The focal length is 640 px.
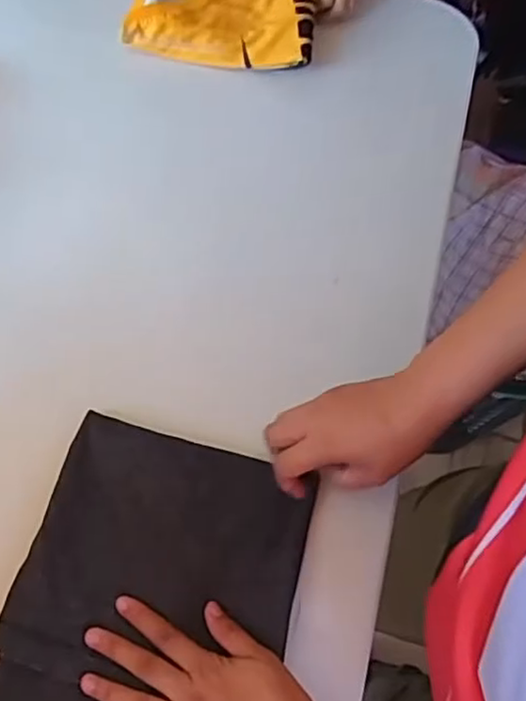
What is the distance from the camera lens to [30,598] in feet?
1.47

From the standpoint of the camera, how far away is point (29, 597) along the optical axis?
448 millimetres

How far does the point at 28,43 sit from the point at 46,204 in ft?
1.24

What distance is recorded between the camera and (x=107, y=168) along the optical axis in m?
0.66

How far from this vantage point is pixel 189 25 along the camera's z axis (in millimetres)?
740

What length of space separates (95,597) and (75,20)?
0.76 m

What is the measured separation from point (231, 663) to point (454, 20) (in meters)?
0.75

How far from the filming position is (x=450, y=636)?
0.37 meters

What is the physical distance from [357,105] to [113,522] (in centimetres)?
52.6

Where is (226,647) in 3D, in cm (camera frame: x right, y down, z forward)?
(-2.9, 21.4, 44.9)

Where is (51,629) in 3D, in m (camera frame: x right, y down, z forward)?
(-0.157, 0.206, 0.442)

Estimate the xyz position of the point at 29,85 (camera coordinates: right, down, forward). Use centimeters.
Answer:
(-24.0, -26.6, 63.6)

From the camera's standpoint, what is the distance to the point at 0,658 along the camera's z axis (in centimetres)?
42.4

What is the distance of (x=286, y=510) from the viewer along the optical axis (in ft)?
1.65

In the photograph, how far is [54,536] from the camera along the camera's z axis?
474 millimetres

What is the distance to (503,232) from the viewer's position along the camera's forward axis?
1153 millimetres

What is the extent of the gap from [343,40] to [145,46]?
22.7 cm
